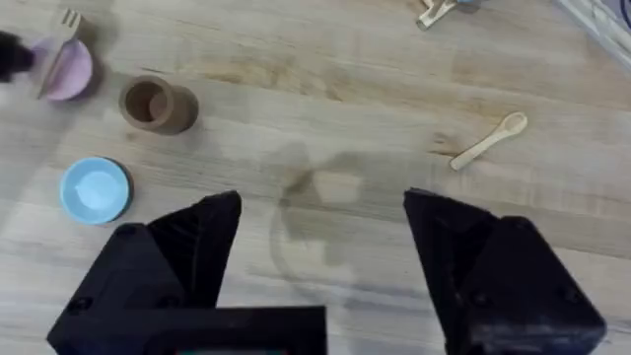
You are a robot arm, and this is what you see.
Question: Could you estimate how far the spot at pixel (72, 275) is from the camera? (Unit: metres) Number only.
Answer: 0.43

Question: Could you tell me how far apart the spot at pixel (177, 96) and the spot at pixel (437, 24) really are? (Unit: metres) Number only.
Answer: 0.32

Question: 0.2 m — is the spot at pixel (437, 24) closer than that to the camera?
Answer: no

Question: Please report the distance between the lens and the spot at pixel (103, 224). (Unit: metres) Number only.
Answer: 0.43

Question: If I drew a straight line from the spot at pixel (44, 123) to the spot at pixel (72, 275), how long would it be? (Unit: metres) Number only.
Answer: 0.19

Question: Would you say the spot at pixel (295, 109) sits under 0.2 m away from the camera?
Answer: no

